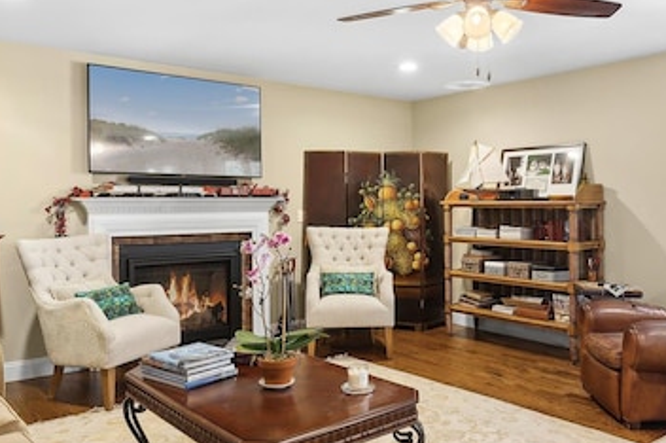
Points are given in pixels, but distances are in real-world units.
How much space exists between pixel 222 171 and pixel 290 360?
3.10 m

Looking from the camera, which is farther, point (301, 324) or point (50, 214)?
point (301, 324)

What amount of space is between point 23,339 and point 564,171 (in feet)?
14.6

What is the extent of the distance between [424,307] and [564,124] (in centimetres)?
223

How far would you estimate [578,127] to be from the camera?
4.99 metres

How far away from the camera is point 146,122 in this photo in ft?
16.2

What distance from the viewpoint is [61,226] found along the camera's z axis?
15.0 feet

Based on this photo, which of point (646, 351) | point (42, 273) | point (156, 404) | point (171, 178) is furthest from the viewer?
point (171, 178)

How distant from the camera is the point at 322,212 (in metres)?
5.90

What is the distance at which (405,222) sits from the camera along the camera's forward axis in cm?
590

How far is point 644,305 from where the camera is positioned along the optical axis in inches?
160

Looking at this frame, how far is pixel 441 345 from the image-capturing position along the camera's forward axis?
5200 millimetres

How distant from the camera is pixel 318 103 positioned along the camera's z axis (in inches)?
235

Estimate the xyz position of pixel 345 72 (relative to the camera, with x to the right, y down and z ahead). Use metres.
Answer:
(0.12, -1.31, 5.21)

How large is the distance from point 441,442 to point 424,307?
114 inches

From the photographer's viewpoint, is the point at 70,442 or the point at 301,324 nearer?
the point at 70,442

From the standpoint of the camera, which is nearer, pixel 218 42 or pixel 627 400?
pixel 627 400

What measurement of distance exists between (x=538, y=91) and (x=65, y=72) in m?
3.94

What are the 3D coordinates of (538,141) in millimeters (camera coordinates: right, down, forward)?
(1908, -745, 5335)

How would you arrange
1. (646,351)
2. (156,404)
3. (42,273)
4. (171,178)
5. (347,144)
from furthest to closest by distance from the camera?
(347,144) → (171,178) → (42,273) → (646,351) → (156,404)

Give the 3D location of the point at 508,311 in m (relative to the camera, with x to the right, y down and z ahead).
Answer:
(1.54, 0.79, 5.11)

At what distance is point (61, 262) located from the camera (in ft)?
14.2

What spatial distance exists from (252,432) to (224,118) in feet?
12.1
